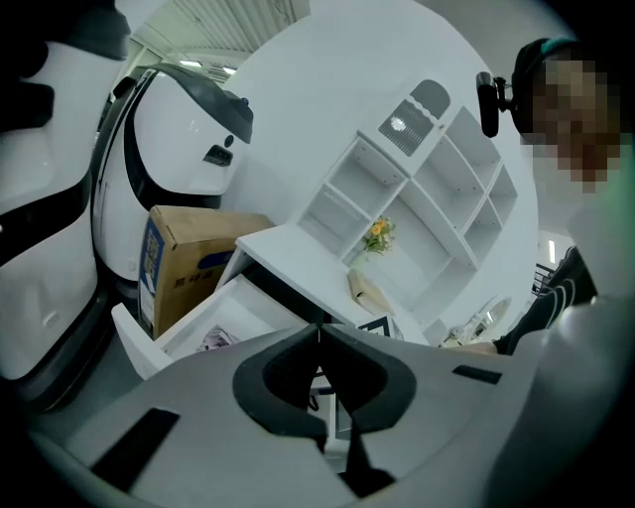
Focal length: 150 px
What's the distance to point x=265, y=156 from the camera position in inches? -> 32.7 in
What's the distance to point x=302, y=119 from the camera position in inches? -> 29.7 in
What's the distance to point x=437, y=285 from the camera position in inches? -> 35.1 in
What's the distance to point x=455, y=250 from the camera position in inches? -> 29.6 in
